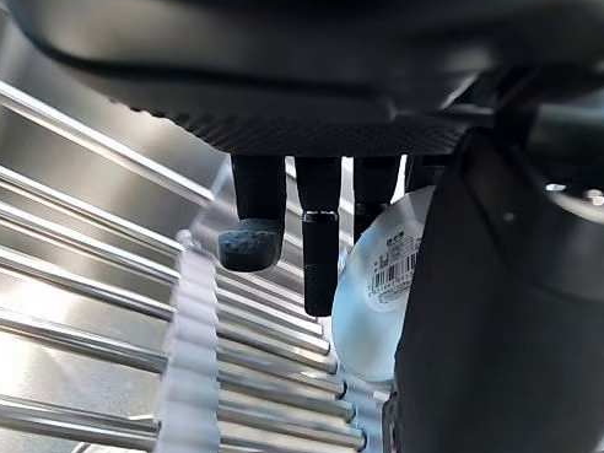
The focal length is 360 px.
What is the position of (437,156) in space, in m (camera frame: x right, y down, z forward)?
(0.039, -0.020, 0.103)

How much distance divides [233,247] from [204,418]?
0.193ft

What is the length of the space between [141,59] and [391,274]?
7.8cm

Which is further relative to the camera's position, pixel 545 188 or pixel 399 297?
pixel 399 297

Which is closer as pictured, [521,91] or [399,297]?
[521,91]

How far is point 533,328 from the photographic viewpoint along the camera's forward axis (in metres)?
0.044

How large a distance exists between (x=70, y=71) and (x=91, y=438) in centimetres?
10.2

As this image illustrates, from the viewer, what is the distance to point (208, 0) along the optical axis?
43 mm

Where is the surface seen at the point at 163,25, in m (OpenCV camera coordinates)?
(-0.015, -0.022, 0.045)

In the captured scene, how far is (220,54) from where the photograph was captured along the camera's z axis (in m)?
0.046

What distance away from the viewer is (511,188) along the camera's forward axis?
1.70 inches

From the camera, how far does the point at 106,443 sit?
0.365ft

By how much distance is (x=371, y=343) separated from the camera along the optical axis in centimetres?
11.0

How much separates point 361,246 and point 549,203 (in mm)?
78

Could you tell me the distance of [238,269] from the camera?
132 millimetres

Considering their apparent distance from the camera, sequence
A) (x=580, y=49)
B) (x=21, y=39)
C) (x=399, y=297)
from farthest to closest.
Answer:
(x=21, y=39)
(x=399, y=297)
(x=580, y=49)

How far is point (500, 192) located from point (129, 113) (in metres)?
0.277

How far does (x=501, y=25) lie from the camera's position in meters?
0.040

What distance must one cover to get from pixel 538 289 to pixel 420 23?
3.4cm

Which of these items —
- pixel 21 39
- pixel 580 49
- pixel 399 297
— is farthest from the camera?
pixel 21 39

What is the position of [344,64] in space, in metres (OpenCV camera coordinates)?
(0.005, -0.019, 0.046)

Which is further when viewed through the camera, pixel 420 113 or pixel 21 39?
pixel 21 39

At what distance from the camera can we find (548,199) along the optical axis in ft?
0.130
